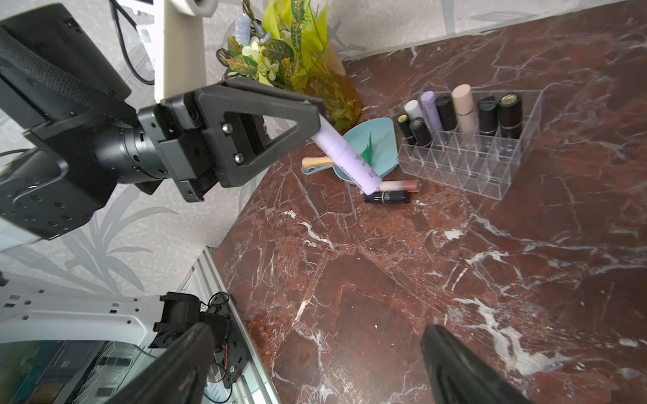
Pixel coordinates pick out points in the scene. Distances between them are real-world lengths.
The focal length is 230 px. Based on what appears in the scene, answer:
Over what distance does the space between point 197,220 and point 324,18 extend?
1.991ft

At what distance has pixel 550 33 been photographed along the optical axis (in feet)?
1.14

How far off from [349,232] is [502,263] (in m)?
0.22

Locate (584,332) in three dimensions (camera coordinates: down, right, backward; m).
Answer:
(0.109, 0.244, -0.206)

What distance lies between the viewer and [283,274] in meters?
0.47

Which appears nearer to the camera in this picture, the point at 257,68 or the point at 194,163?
the point at 194,163

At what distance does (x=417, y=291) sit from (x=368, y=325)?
0.267 ft

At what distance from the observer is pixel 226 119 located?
15.8cm

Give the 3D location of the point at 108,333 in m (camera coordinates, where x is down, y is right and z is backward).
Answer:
(0.180, -0.307, -0.336)

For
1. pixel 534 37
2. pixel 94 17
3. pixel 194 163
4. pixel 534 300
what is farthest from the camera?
pixel 94 17

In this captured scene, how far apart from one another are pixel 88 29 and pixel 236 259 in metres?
0.56

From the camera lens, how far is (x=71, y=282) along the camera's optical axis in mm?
591

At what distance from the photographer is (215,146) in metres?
0.16

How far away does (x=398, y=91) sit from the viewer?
0.50 metres

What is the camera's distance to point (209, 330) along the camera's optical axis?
95 mm

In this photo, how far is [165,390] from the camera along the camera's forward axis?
0.07 m
